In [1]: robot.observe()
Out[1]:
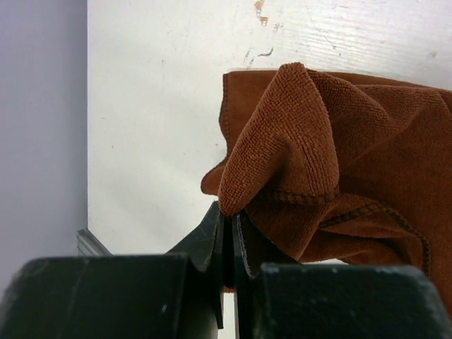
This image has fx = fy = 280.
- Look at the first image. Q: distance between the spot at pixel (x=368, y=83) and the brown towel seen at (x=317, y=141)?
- 11.3 cm
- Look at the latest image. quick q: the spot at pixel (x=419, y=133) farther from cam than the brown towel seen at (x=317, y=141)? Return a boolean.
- true
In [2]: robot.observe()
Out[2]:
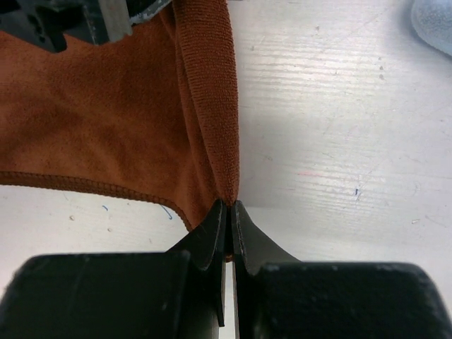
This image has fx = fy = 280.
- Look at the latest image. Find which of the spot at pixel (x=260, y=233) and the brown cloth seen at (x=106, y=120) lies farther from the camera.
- the brown cloth seen at (x=106, y=120)
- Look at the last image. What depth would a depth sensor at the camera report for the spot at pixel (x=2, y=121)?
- 19.0 cm
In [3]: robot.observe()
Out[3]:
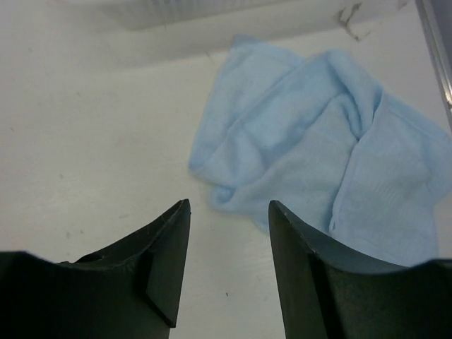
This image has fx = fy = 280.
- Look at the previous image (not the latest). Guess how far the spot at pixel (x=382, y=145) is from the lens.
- 17.3 cm
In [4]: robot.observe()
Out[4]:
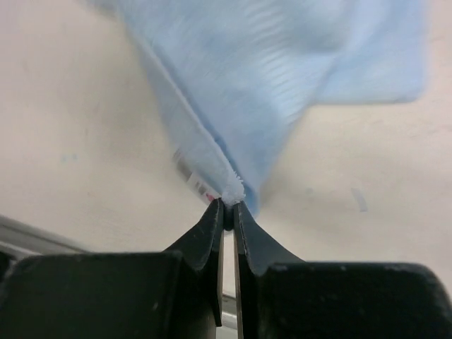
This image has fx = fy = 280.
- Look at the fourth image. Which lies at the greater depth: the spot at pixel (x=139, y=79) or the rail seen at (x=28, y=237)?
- the rail seen at (x=28, y=237)
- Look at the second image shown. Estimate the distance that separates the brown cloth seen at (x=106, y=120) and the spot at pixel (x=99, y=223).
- 8.1 cm
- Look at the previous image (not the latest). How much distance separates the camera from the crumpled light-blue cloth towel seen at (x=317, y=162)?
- 26.6 cm
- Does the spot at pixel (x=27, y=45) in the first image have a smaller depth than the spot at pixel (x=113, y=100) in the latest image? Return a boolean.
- false
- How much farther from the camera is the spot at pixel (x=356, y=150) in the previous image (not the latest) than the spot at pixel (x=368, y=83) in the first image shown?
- 8.4 cm
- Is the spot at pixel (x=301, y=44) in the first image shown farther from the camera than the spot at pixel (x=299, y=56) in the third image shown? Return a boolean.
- false
